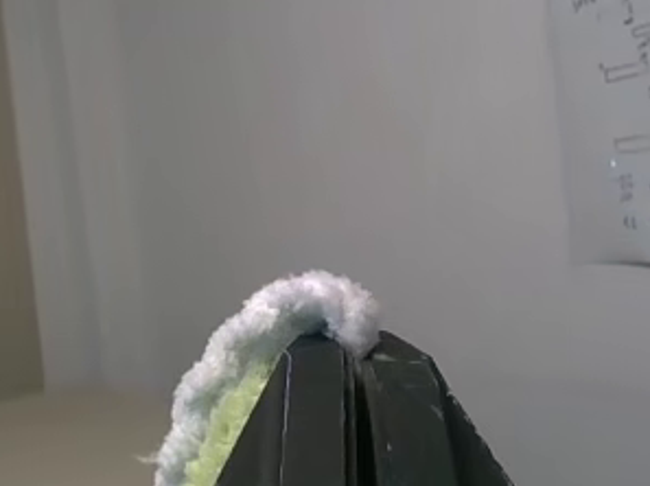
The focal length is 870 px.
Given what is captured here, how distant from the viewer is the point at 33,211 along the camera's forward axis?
2513 mm

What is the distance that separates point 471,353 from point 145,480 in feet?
2.242

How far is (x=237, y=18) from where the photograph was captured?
6.897ft

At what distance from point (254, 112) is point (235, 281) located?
17.21 inches

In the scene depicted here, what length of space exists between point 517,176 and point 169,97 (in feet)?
3.704

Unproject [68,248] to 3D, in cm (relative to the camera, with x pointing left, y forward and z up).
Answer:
(78.2, 257.7, -1.9)

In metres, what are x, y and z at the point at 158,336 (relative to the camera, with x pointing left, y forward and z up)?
(0.493, 2.512, -0.277)

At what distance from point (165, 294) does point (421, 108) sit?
1067mm

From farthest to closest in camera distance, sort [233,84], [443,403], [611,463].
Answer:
1. [233,84]
2. [611,463]
3. [443,403]

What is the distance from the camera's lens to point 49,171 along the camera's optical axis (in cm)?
255.2

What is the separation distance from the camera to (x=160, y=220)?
2.444m

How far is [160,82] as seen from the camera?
237.3cm

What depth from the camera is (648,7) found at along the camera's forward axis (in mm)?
1374

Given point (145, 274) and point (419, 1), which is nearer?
point (419, 1)

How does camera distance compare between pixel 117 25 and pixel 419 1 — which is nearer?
pixel 419 1

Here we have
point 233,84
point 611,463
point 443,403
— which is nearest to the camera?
point 443,403

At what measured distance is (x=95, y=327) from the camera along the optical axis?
2.620 m

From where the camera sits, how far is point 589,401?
1.521 metres

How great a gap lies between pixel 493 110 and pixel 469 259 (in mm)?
284

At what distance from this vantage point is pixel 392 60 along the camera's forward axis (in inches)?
69.30

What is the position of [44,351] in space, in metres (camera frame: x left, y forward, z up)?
(0.838, 2.510, -0.326)

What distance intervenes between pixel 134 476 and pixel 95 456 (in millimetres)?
150

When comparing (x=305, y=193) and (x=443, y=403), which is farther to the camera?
(x=305, y=193)
